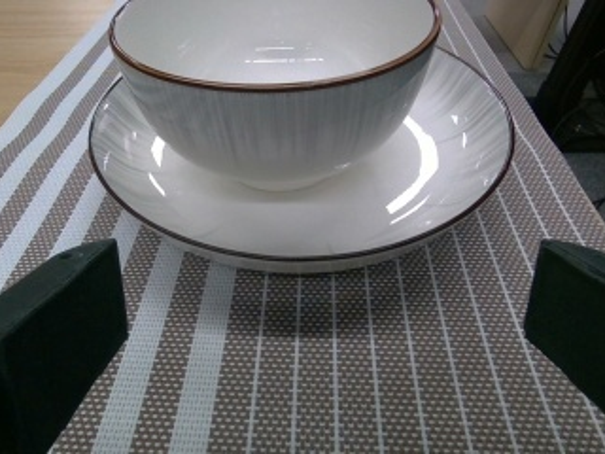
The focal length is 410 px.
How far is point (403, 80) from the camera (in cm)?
12.3
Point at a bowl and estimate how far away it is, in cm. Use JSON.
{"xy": [280, 91], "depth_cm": 10.9}
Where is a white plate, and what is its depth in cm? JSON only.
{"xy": [333, 226], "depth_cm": 17.0}
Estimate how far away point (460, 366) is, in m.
0.134
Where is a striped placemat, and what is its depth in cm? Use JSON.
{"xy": [375, 358], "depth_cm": 13.6}
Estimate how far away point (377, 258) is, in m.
0.130
